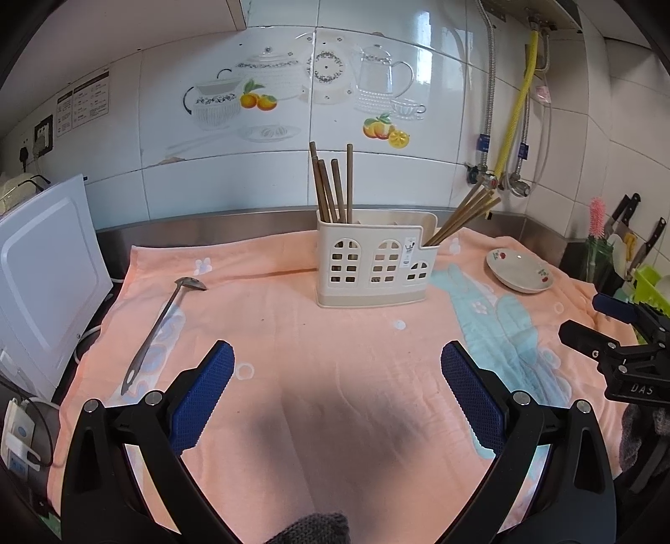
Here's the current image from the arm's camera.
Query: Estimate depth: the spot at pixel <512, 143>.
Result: 46.8 cm
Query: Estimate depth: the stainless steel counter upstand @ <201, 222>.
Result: 42.7 cm
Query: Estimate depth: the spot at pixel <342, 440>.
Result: 22.3 cm
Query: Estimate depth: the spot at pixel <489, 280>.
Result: 50.8 cm
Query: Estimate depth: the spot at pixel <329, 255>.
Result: 36.4 cm
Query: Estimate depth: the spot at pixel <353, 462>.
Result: 20.2 cm
